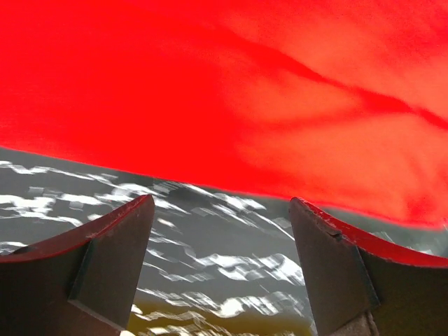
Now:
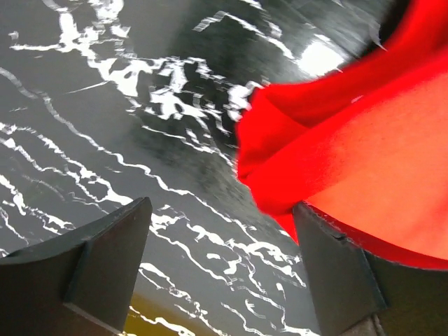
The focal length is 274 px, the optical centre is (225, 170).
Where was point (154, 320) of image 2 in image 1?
hidden
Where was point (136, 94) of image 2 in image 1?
out of view
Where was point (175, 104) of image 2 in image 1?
out of view
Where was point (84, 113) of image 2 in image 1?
out of view
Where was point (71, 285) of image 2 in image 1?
on the gripper
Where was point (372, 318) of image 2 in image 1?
on the gripper
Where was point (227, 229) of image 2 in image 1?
[86, 187]
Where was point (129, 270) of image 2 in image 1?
on the gripper
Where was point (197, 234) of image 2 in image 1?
[68, 203]
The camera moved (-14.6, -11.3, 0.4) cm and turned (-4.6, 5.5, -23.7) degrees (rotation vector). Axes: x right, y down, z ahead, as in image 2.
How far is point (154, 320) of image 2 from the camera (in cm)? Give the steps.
In image 1: hidden, so can't triangulate
Depth by eye ≈ 29.1 cm
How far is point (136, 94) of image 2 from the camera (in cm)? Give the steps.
In image 1: out of view, so can't triangulate
Depth by eye ≈ 20.0 cm
